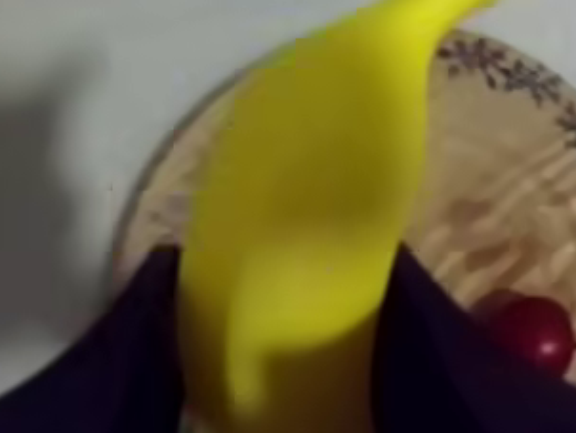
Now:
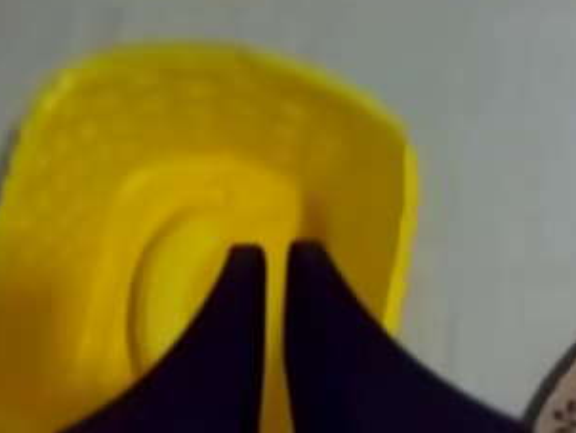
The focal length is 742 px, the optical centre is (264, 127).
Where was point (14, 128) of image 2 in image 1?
out of view
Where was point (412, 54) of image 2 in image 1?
out of view
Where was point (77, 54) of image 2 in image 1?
out of view
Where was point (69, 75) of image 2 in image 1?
out of view
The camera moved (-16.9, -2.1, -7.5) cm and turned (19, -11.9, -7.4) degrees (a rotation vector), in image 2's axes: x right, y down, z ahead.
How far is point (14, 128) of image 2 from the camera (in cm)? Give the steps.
Match in image 1: out of view, so can't triangulate
Depth by eye ≈ 45.4 cm
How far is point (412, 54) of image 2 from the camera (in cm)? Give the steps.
Match in image 1: out of view, so can't triangulate
Depth by eye ≈ 49.9 cm
